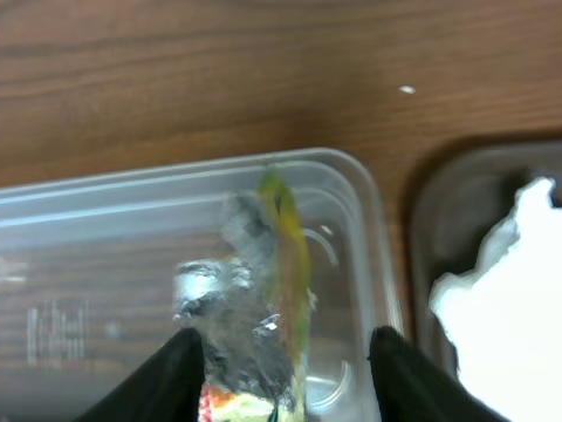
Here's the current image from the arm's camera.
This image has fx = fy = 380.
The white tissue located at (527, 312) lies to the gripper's right.
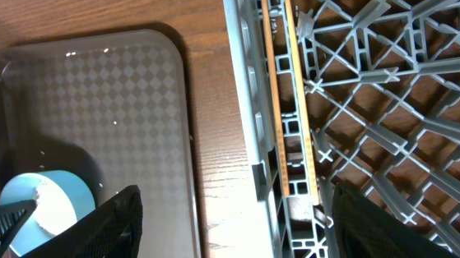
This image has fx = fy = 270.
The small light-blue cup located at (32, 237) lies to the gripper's left.
